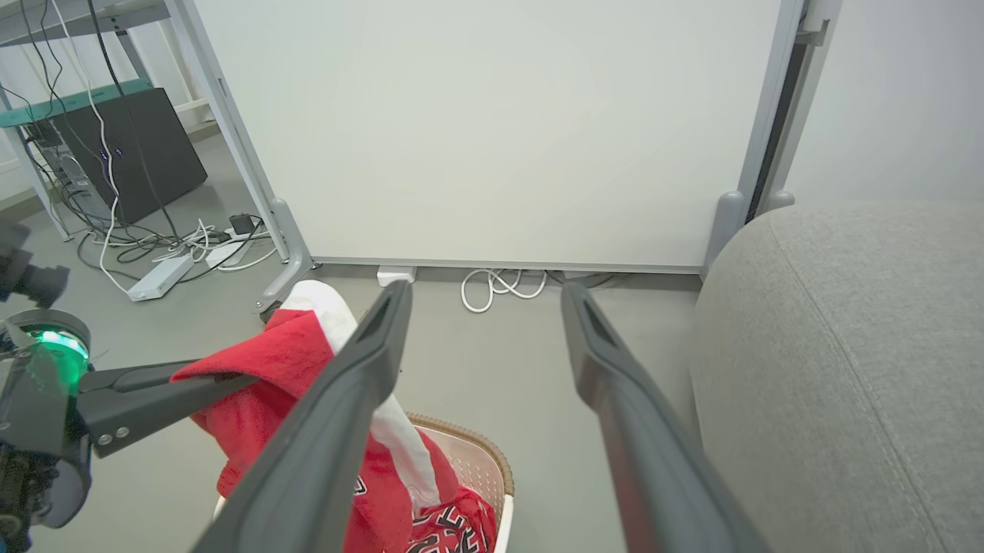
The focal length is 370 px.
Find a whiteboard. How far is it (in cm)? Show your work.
Pixel: (487, 133)
Edge pixels: (248, 133), (751, 133)
Apparent size = 751 - 248 = 503 px
Real size ~ 96.6 cm
Distance from the camera = focal length * real size / apparent size = 370 * 96.6 / 503 = 71.1 cm
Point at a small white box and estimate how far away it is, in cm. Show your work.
Pixel: (172, 267)
Edge pixels: (136, 301), (187, 255)
Apparent size = sqrt((187 - 136)**2 + (301 - 255)**2) = 69 px
Real size ~ 20.7 cm
Distance from the camera = focal length * real size / apparent size = 370 * 20.7 / 69 = 111.0 cm
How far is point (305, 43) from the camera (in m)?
0.66
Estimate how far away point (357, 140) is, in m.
0.75
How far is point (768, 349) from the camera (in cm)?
30.1
